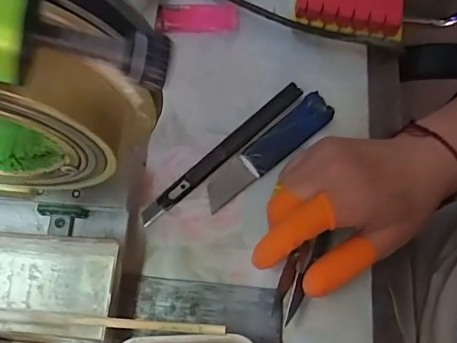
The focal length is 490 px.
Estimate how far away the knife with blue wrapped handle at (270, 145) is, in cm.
33.0
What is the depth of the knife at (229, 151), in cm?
32.9
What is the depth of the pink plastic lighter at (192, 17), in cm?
36.2
